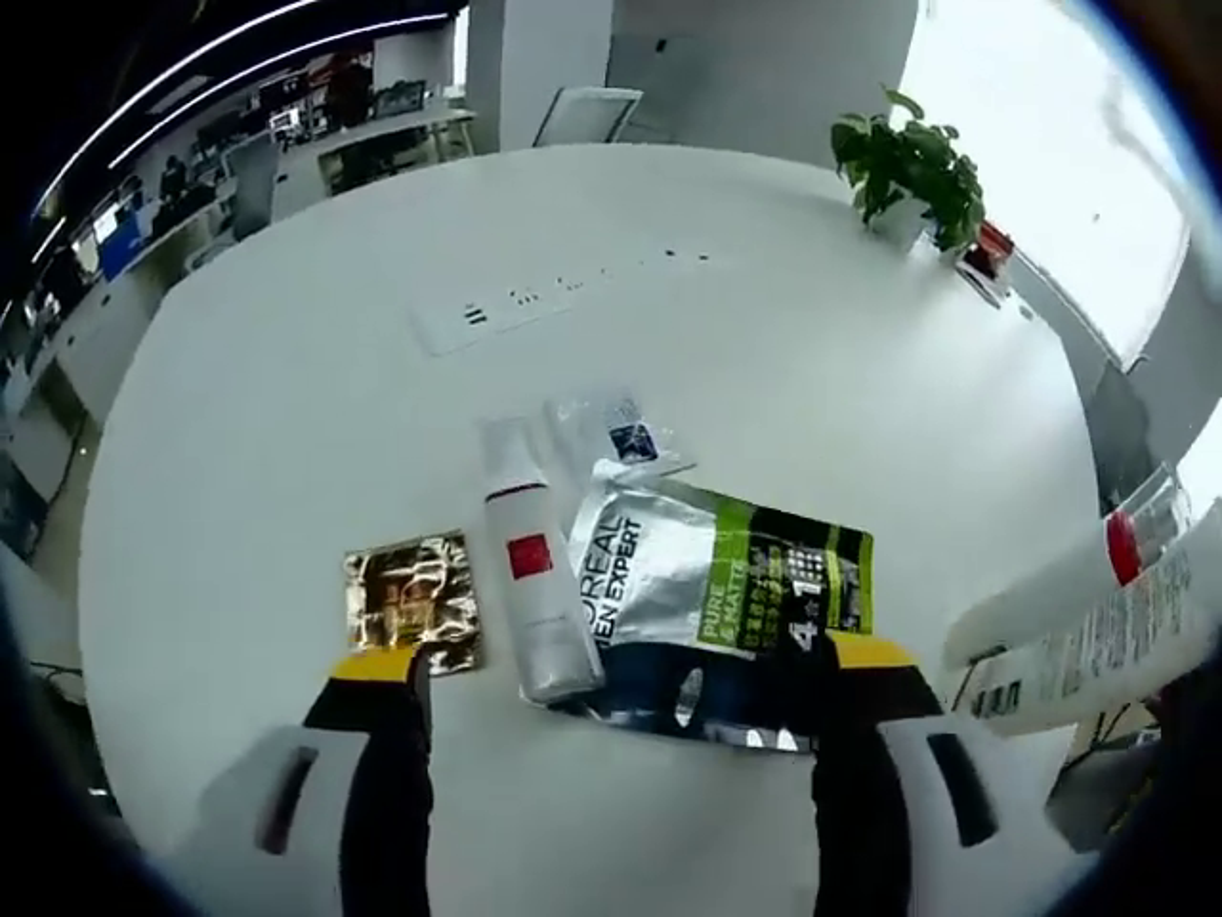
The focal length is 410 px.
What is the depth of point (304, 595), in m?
0.14
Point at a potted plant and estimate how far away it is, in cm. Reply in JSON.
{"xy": [909, 176], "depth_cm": 45.1}
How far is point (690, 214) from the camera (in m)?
0.45
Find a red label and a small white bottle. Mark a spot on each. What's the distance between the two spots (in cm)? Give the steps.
Red label: at (527, 553), depth ≈ 14.4 cm
Small white bottle: at (548, 631), depth ≈ 13.1 cm
Offset in the image plane ≈ 2.7 cm
Depth offset = 14.4 − 13.1 = 1.3 cm
Total distance = √(offset in the image plane² + depth offset²) = √(2.7² + 1.3²) = 3.0 cm
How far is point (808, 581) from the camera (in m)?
0.18
